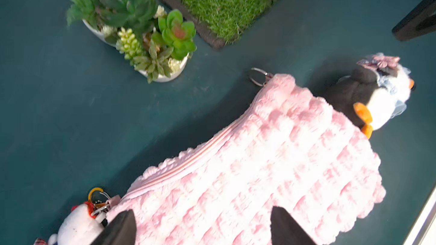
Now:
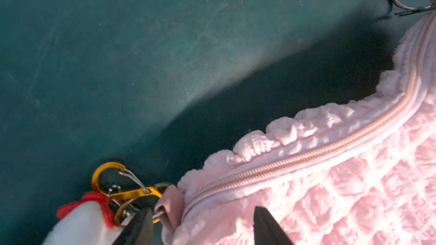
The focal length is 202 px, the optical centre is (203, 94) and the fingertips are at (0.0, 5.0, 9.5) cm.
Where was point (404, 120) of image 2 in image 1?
[215, 151]
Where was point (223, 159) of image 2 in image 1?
[138, 179]
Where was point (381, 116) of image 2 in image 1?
[199, 150]
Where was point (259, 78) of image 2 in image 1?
[172, 138]
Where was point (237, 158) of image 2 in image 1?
[142, 178]
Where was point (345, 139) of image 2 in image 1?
[182, 163]
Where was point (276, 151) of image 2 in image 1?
[157, 172]
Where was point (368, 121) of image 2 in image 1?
[193, 154]
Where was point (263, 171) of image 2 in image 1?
[148, 182]
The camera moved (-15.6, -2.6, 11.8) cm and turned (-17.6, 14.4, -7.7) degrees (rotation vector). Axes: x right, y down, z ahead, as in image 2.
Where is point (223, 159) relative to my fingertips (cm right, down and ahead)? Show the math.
Same point in image 1: (138, 179)
Lens distortion: small
Without the rotation = (138, 179) rotated by (17.6, -14.4, 7.7) degrees = (75, 105)
Disparity in x = 75 − 223 = -148 px
Pixels from centre = 75 − 203 = -128 px
Depth = (focal length × move right − pixels from centre × move ahead) / disparity = (202 × (-15.6) − (-128) × 11.8) / (-148) = (-3151.2 − (-1510.4)) / (-148) = -1640.8 / (-148) = 11.1 cm
Right of the camera ≈ 1.1 cm
Down from the camera ≈ 3.3 cm
Offset = (right, down, depth) − fingertips = (1.1, 3.3, 11.1) − (0.0, 5.0, 9.5) = (1.1, -1.7, 1.6) cm
Would the fingertips close on that exact spot? no
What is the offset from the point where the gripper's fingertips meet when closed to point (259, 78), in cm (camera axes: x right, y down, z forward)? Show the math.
Same point in image 1: (172, 138)
Lens distortion: small
Without the rotation = (172, 138) rotated by (17.6, -14.4, 7.7) degrees = (116, 68)
Disparity in x = 116 − 259 = -143 px
Pixels from centre = 116 − 203 = -87 px
Depth = (focal length × move right − pixels from centre × move ahead) / disparity = (202 × (-15.6) − (-87) × 11.8) / (-143) = (-3151.2 − (-1026.6)) / (-143) = -2124.6 / (-143) = 14.9 cm
Right of the camera = (x − centre x) × depth / focal length = (259 − 203) × 14.9 / 202 = 4.1 cm
Down from the camera = (y − centre y) × depth / focal length = (78 − 94) × 14.9 / 202 = -1.2 cm
Offset = (right, down, depth) − fingertips = (4.1, -1.2, 14.9) − (0.0, 5.0, 9.5) = (4.1, -6.2, 5.4) cm
Would the fingertips close on that exact spot? no
